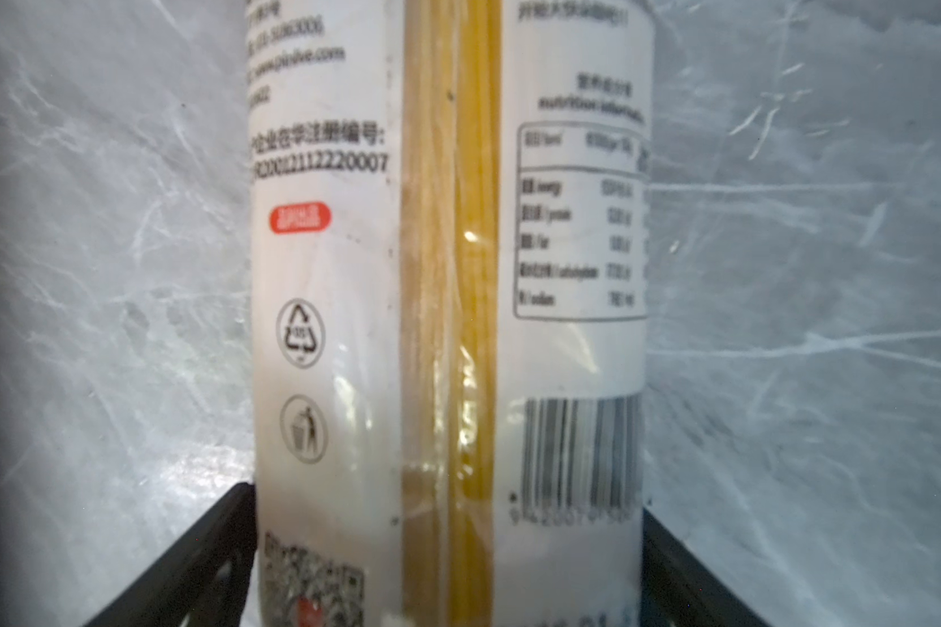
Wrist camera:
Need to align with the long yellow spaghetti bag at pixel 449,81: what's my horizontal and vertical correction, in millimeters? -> right 2 mm / up 88 mm
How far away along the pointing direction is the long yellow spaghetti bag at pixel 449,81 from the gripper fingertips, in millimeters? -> around 9 mm
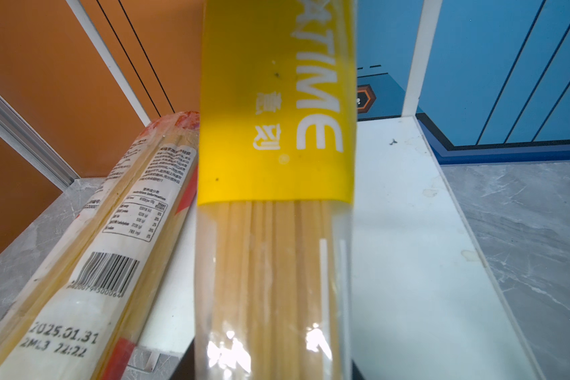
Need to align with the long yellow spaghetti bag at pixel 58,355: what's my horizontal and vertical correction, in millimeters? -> left 94 mm / down 15 mm
